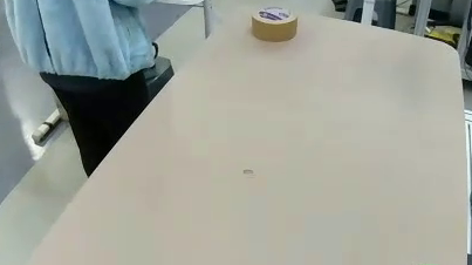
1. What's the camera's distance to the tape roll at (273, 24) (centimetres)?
90.1
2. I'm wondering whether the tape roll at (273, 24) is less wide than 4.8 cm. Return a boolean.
false
